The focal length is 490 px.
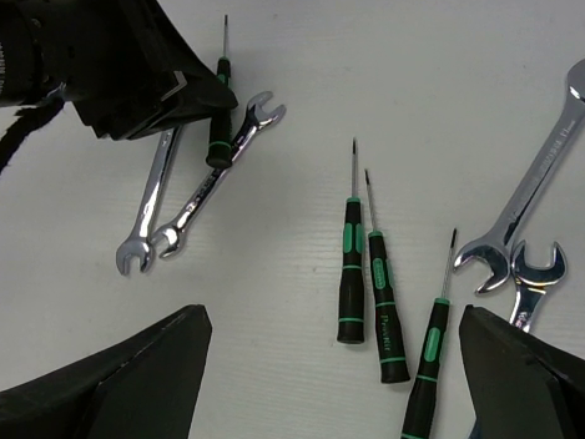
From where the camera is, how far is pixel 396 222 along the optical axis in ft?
1.066

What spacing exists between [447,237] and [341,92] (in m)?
0.137

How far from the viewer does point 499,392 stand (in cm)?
10.6

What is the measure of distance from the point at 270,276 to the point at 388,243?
0.084 m

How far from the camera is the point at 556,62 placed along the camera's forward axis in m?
0.329

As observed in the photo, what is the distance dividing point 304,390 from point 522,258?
0.522 feet

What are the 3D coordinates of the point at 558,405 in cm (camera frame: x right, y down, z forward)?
(4.4, 3.1, 7.6)

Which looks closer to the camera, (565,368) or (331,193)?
(565,368)

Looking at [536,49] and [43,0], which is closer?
[43,0]

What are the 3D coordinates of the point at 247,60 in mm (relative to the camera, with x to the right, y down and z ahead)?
(-35, -127, 405)

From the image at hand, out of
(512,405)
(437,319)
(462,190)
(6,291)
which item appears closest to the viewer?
(512,405)

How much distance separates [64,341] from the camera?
0.370 metres

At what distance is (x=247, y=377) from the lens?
32.1 centimetres

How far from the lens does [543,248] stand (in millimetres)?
292

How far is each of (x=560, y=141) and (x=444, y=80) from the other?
91mm

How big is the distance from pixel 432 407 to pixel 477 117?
194 millimetres

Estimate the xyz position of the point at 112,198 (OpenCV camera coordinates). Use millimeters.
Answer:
(-141, -16, 399)

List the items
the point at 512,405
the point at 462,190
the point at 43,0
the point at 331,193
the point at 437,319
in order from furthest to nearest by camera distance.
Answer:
the point at 331,193
the point at 462,190
the point at 437,319
the point at 43,0
the point at 512,405

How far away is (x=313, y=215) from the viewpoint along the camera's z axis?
1.131 ft

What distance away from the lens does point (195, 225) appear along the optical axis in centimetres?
37.0

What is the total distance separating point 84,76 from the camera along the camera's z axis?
276 mm

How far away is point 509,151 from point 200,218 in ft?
0.730

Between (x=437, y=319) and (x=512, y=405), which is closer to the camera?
(x=512, y=405)
